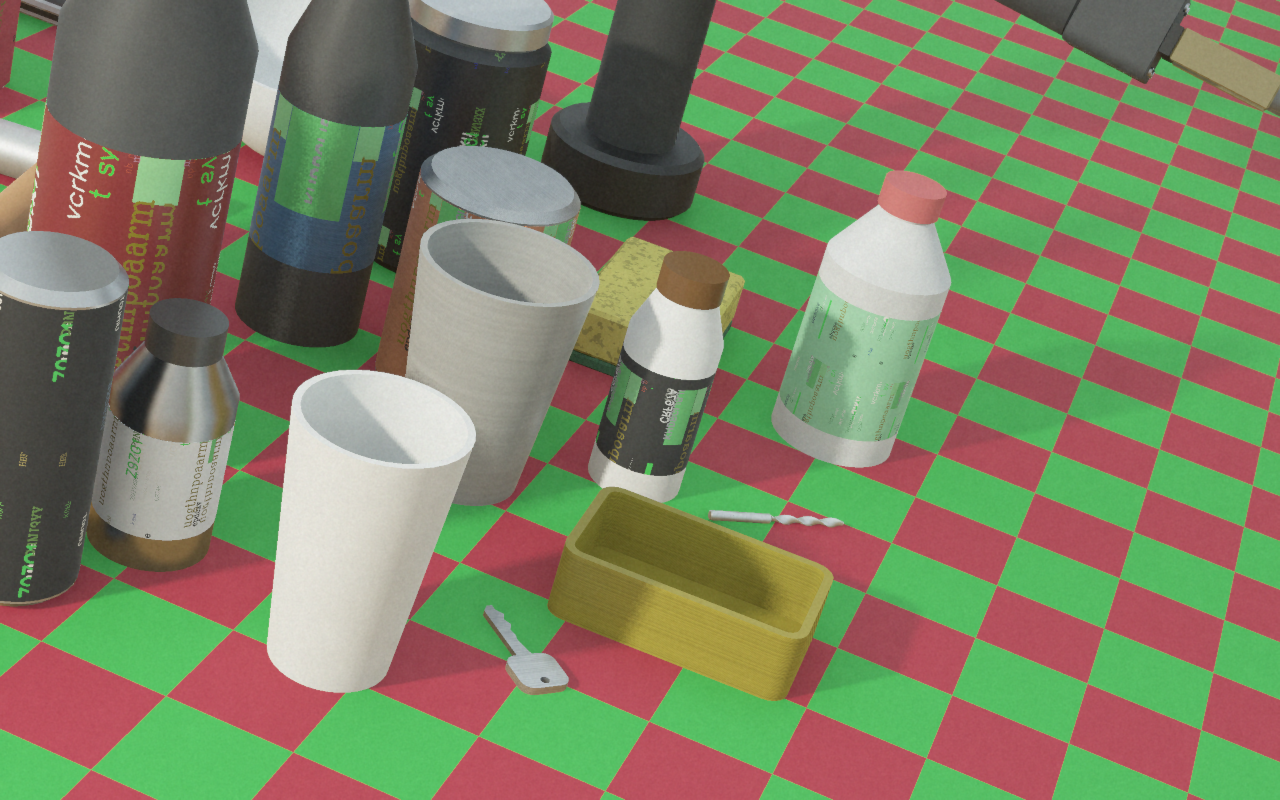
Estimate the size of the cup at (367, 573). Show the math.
Physical span ≈ 11.9 cm
Opposite edges: (355, 691), (388, 374)
Apparent span = √((388 - 355)² + (691 - 374)²) = 319 px
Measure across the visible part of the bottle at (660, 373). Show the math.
Physical span ≈ 4.3 cm
Opposite edges: (618, 361), (710, 388)
Apparent span = √((710 - 618)² + (388 - 361)²) = 96 px
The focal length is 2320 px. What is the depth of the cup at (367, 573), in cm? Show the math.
Depth = focal length × physical span / apparent span = 2320 × 11.9 / 319 = 86.5 cm
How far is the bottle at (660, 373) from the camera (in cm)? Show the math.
Depth = focal length × physical span / apparent span = 2320 × 4.3 / 96 = 103.9 cm
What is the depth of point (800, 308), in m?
1.277
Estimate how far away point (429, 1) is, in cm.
112.5
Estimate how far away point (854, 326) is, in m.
1.096
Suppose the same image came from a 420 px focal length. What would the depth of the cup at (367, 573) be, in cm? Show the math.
Depth = focal length × physical span / apparent span = 420 × 11.9 / 319 = 15.7 cm
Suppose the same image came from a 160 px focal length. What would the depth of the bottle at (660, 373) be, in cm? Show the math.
Depth = focal length × physical span / apparent span = 160 × 4.3 / 96 = 7.2 cm
